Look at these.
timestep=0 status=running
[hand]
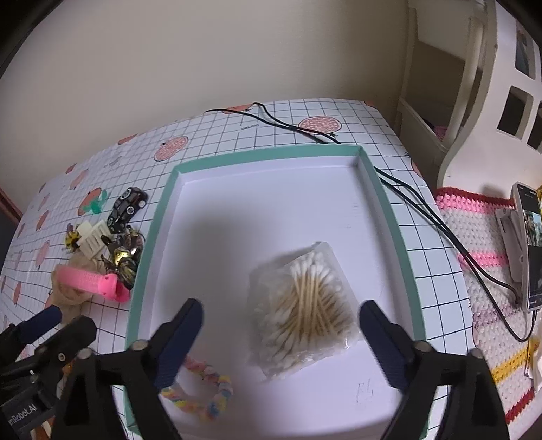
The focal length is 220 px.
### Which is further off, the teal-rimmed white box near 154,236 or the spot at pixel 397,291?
The teal-rimmed white box near 154,236

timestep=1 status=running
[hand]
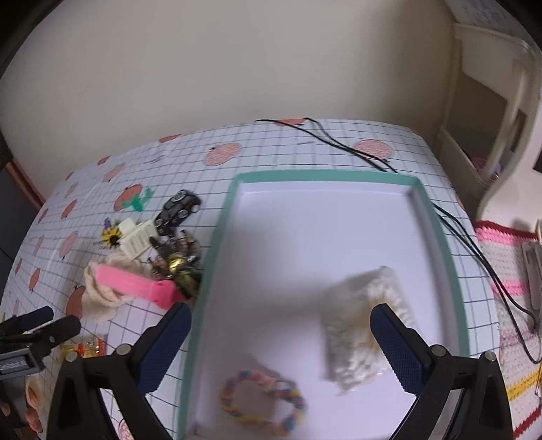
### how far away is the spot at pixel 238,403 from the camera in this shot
Approx. 12.7 cm

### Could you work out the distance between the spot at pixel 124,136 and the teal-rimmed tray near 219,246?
Approx. 58.7 cm

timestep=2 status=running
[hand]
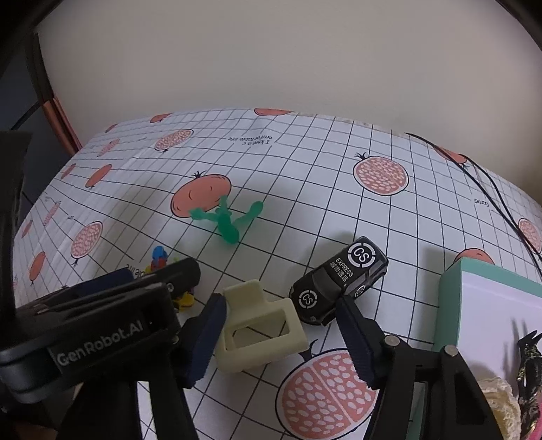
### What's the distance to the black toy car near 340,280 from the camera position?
Approx. 11.9 cm

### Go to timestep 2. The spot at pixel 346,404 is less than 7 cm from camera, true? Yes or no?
No

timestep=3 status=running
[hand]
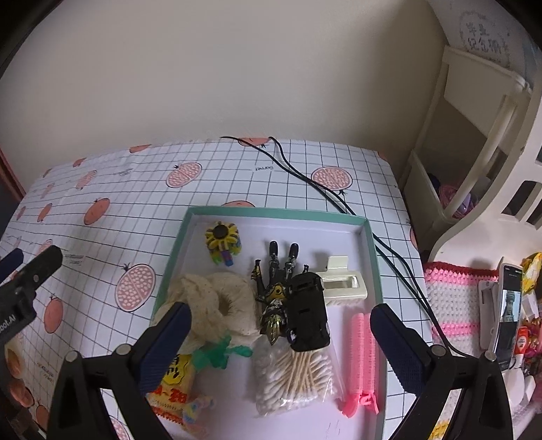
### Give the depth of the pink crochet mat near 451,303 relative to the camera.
Approx. 20.7 cm

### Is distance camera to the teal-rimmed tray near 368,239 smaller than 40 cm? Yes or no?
Yes

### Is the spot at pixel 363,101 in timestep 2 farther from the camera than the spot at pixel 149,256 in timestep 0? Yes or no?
Yes

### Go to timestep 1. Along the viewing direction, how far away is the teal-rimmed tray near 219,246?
Approx. 20.8 cm

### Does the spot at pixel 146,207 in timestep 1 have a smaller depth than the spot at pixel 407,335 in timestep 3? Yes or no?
No

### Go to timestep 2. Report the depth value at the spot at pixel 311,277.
Approx. 13.0 cm

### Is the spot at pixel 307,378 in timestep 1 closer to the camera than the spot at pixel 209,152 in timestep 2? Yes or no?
Yes

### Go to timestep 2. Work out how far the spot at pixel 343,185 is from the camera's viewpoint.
Approx. 20.6 cm

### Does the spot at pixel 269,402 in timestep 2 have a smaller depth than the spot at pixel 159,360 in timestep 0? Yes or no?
No

